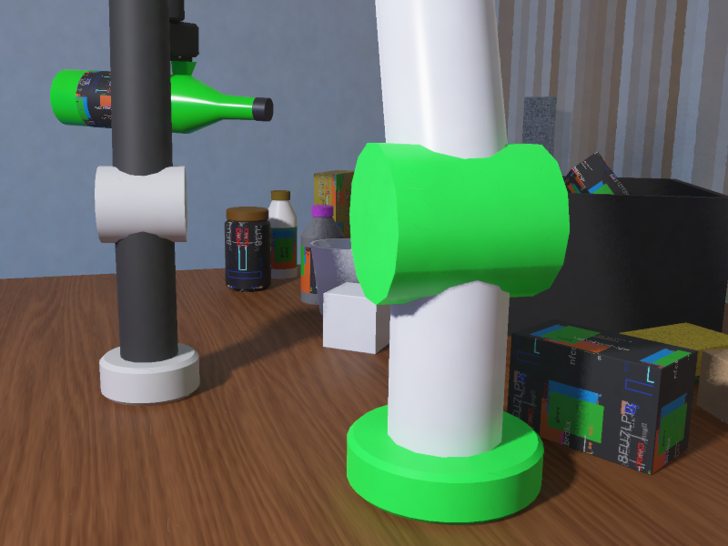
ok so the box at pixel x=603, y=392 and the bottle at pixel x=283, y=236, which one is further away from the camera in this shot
The bottle
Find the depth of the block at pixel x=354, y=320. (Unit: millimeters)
853 mm
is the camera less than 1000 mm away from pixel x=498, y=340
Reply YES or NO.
YES
